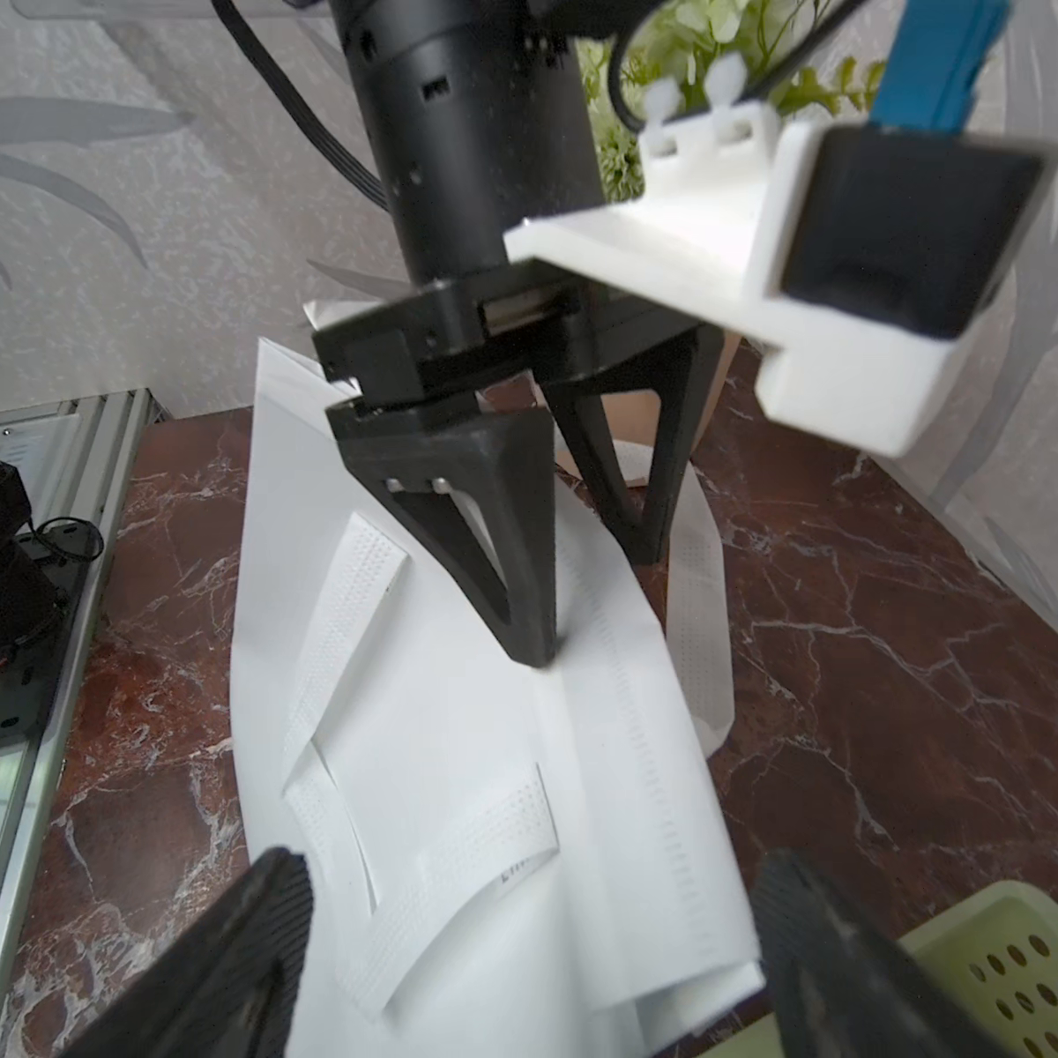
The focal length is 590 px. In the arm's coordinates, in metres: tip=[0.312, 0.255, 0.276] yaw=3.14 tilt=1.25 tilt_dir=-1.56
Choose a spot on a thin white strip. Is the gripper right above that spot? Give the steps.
Thin white strip: pixel (500, 843)
Going straight down, the gripper lands at: (542, 980)
Error right in the image ≈ -0.012 m
Error up in the image ≈ 0.030 m
Image right, in the arm's axes = (cos(yaw), sin(yaw)) = (cos(3.14), sin(3.14)) = (-1.000, 0.002)
Image up, in the arm's axes = (-sin(yaw), cos(yaw)) = (-0.002, -1.000)
Move = error right × image right + error up × image up = -0.012 × (-1.000, 0.002) + 0.030 × (-0.002, -1.000) = (0.012, -0.030) m
New position = tip + move = (0.312, 0.255) + (0.012, -0.030) = (0.324, 0.225) m
Distance to move = √(0.012² + (-0.030)²) = 0.032 m
Lined up (within 0.02 m)? 0.032 ≥ 0.02, so no
